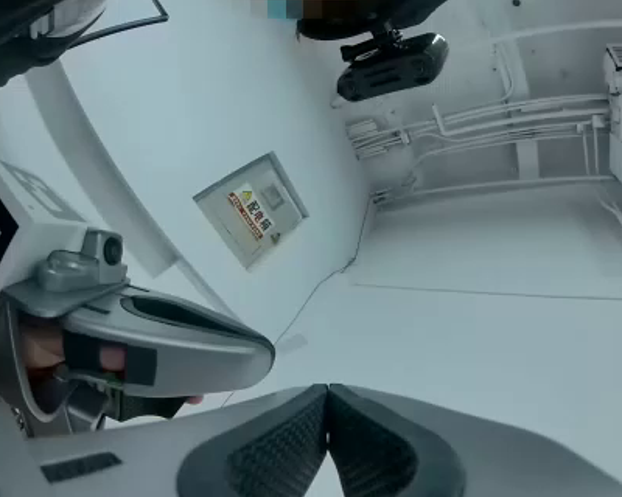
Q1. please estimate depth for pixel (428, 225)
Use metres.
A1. 1.65 m

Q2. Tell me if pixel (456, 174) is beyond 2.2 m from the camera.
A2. no

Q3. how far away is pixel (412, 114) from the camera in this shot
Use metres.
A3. 1.58 m

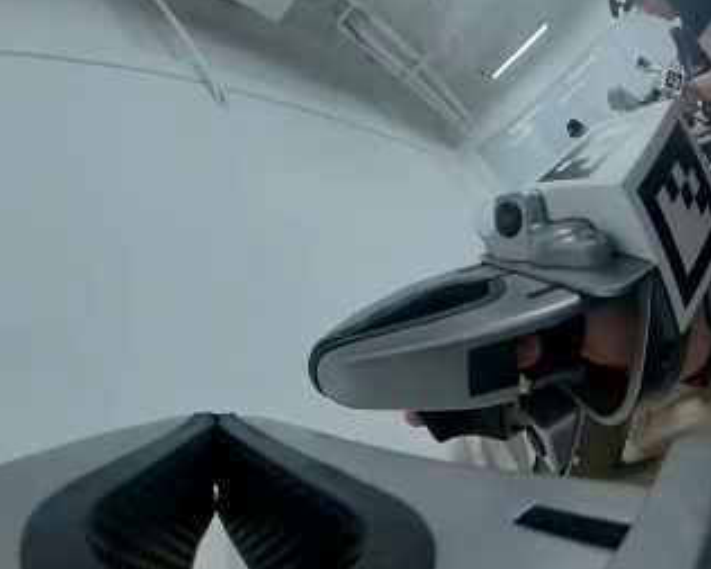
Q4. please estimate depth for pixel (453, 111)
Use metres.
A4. 4.81 m

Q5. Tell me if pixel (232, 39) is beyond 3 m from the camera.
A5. no

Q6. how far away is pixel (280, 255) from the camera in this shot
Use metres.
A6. 0.88 m

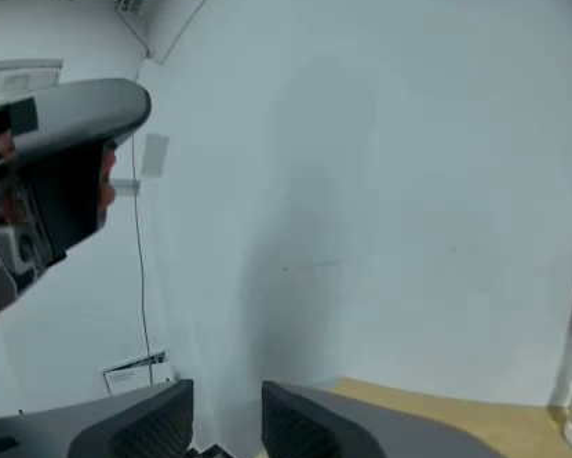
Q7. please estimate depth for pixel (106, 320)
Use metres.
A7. 0.58 m

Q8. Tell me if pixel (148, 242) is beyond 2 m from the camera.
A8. no

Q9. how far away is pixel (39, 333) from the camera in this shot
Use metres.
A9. 0.35 m

